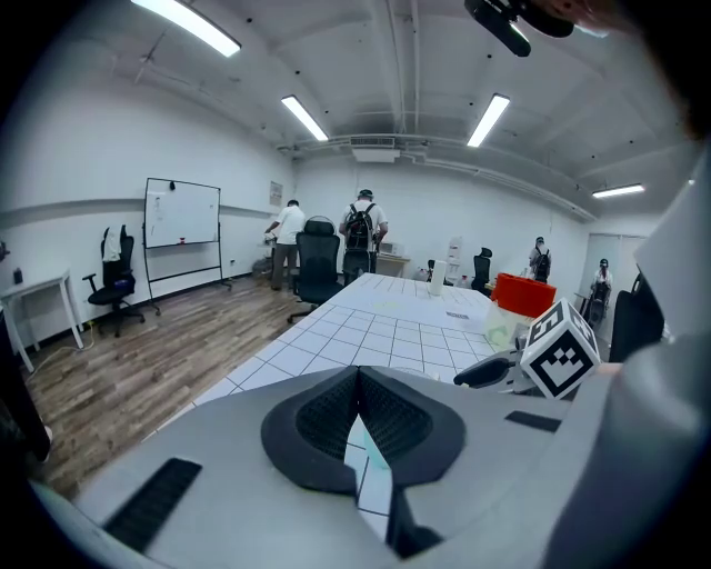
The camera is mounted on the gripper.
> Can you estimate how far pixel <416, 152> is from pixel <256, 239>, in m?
3.890 metres
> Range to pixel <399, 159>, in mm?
3333 millimetres
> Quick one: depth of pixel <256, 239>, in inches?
134.9 inches
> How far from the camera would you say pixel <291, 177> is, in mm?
3896 millimetres
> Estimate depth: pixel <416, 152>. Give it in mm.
2745 millimetres
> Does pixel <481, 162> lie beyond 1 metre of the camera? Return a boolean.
true
